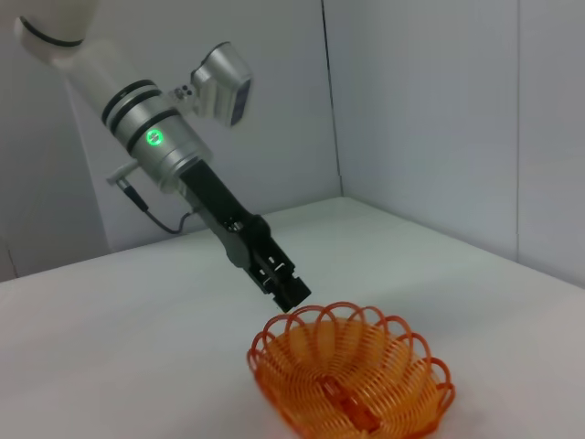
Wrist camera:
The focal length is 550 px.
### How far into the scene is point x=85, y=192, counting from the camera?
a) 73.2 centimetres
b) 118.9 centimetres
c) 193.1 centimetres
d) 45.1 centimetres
b

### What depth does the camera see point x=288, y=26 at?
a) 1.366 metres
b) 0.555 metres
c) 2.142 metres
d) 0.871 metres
d

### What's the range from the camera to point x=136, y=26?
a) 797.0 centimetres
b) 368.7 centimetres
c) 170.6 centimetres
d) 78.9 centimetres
d

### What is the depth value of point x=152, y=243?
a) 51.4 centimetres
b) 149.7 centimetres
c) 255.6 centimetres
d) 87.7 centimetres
d

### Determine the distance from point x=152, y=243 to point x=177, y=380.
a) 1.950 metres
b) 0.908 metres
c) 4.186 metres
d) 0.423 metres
d

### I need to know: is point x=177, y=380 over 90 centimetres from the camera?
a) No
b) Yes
a

